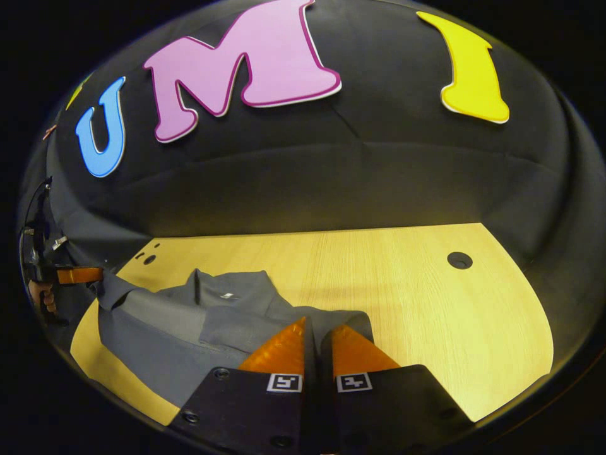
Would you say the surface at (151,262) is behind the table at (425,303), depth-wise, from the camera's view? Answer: yep
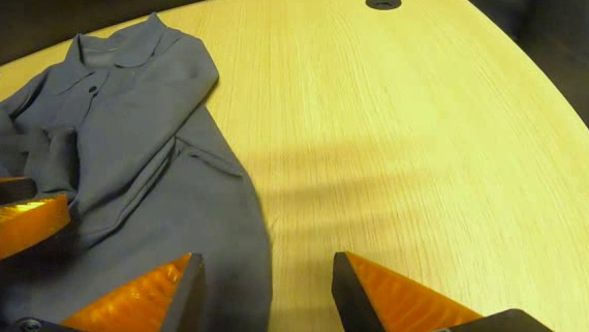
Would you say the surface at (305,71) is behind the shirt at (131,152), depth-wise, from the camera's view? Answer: yep
